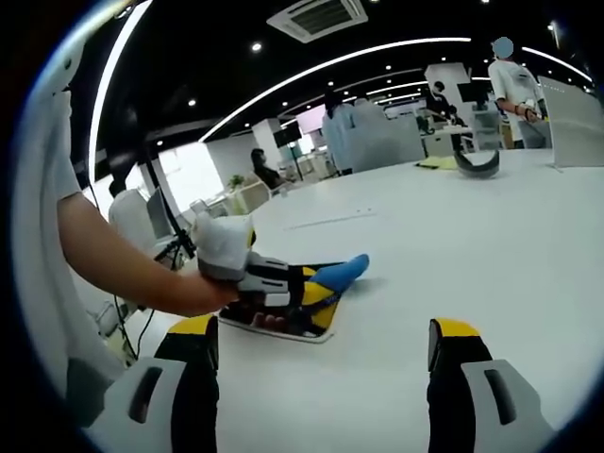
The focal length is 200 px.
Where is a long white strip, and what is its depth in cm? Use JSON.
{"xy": [271, 90], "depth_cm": 337.1}
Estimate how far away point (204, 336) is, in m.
0.076
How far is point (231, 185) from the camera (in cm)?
424.7
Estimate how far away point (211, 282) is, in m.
0.214
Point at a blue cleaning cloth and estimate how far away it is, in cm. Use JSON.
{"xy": [336, 277], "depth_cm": 26.5}
